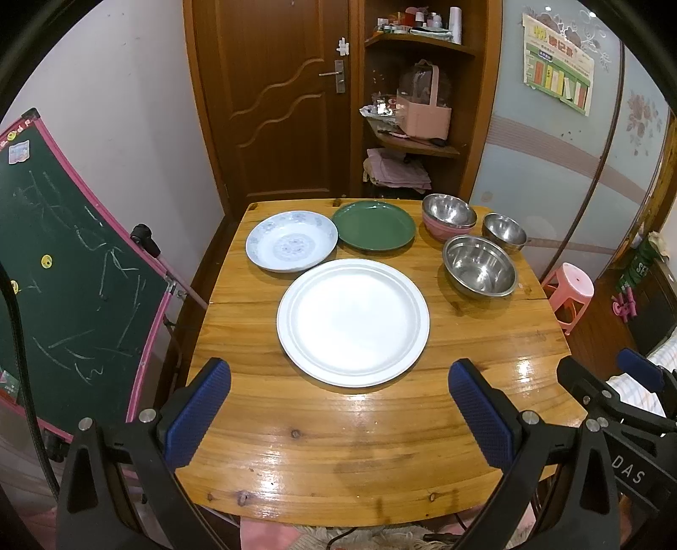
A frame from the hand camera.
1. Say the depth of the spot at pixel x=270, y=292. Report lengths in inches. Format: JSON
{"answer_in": 17.3}
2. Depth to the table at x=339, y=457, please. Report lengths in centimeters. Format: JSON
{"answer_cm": 27.0}
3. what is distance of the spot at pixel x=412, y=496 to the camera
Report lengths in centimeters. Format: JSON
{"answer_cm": 22.9}
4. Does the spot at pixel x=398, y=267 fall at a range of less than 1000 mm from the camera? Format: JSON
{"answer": true}
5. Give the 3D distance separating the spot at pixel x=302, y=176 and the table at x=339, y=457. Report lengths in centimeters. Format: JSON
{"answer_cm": 152.3}
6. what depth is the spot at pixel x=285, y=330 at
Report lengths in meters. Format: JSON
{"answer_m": 0.370}
